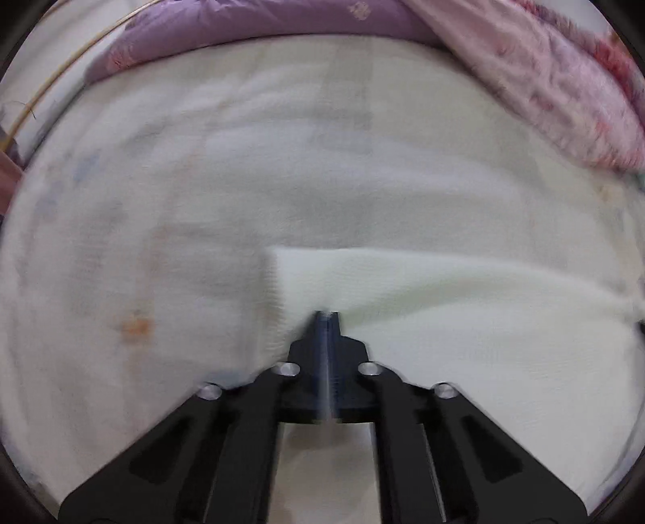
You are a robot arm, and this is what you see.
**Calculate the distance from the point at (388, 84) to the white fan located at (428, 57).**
I can't find the white fan in this picture.

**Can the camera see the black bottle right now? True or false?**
False

